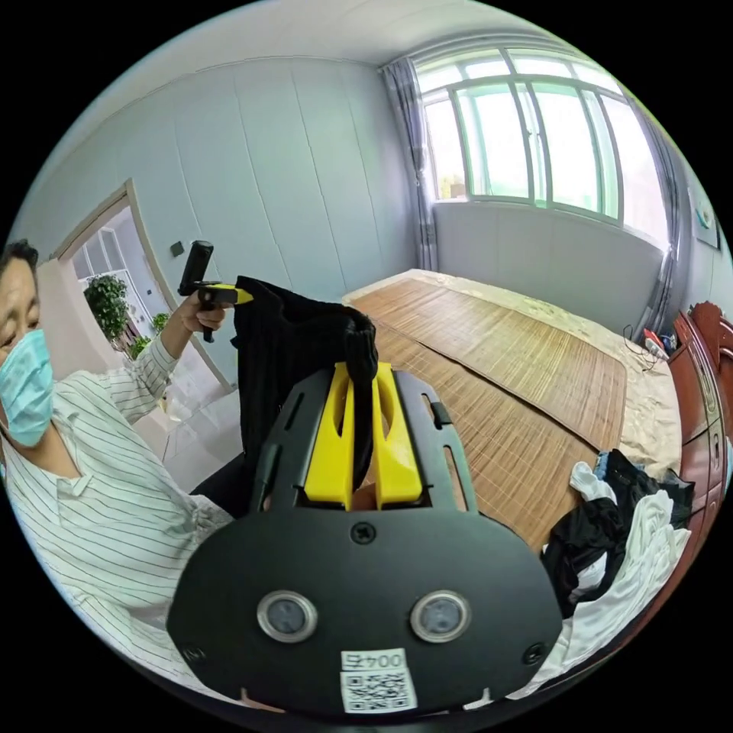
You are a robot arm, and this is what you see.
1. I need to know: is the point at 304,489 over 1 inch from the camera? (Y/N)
Y.
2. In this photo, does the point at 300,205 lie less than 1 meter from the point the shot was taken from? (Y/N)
N.
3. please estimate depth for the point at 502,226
Around 1538 millimeters.
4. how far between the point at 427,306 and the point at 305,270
Around 1327 millimeters.
